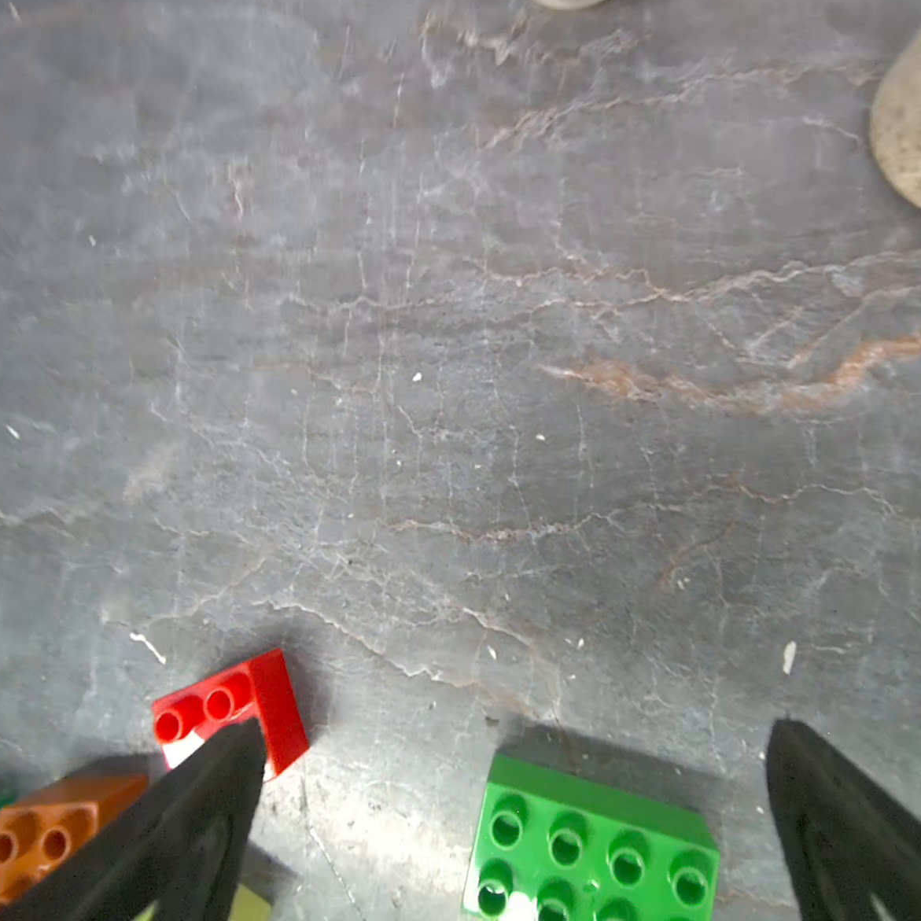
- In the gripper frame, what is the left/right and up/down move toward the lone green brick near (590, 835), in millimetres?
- right: 19 millimetres, down: 63 millimetres
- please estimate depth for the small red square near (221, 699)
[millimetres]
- approximately 154 millimetres
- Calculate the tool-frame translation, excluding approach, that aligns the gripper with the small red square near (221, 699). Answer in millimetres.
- left: 87 millimetres, down: 42 millimetres
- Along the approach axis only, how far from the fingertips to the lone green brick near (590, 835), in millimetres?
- approximately 22 millimetres
